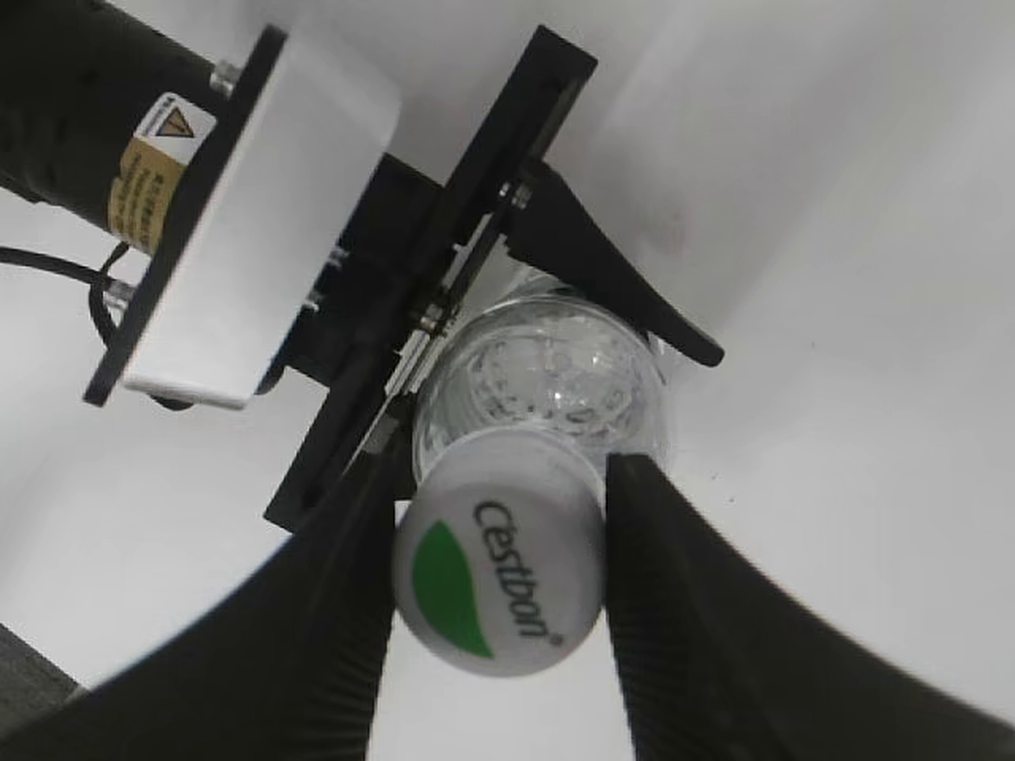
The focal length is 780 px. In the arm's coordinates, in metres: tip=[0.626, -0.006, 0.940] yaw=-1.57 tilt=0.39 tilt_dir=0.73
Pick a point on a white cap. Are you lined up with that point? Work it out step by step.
White cap: at (500, 574)
Going straight down, the gripper lands at: (504, 514)
Error right in the picture ≈ 0.011 m
Error up in the picture ≈ 0.010 m, ignoring height (the point only appears below the landing spot because of the viewpoint)
Picture right, in the arm's axes = (cos(yaw), sin(yaw)) = (cos(-1.57), sin(-1.57)) = (0.001, -1.000)
Picture up, in the arm's axes = (-sin(yaw), cos(yaw)) = (1.000, 0.001)
Move = error right × picture right + error up × picture up = 0.011 × (0.001, -1.000) + 0.010 × (1.000, 0.001) = (0.010, -0.011) m
Goal = tip + move = (0.626, -0.006) + (0.010, -0.011) = (0.636, -0.017) m
Length of the move = √(0.010² + (-0.011)²) = 0.015 m
Lined up (within 0.02 m)? 0.015 < 0.02, so yes
